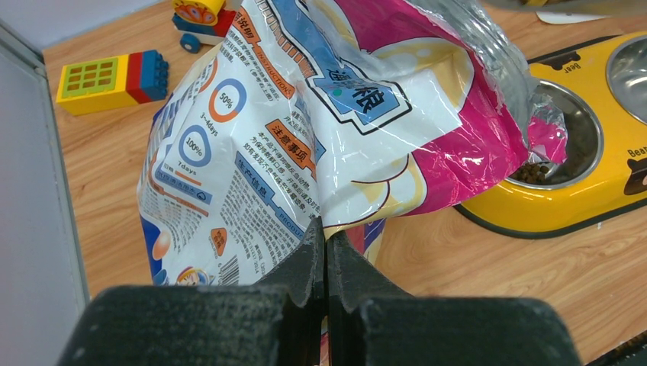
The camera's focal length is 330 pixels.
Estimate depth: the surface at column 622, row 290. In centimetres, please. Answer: 33.2 centimetres
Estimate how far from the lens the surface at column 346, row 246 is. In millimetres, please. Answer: 108 millimetres
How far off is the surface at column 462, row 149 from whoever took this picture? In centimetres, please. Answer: 13.7 centimetres
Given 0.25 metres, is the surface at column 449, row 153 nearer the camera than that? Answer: yes
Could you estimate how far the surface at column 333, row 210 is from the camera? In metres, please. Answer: 0.125 metres
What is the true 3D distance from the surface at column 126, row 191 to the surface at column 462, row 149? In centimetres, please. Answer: 42.6 centimetres
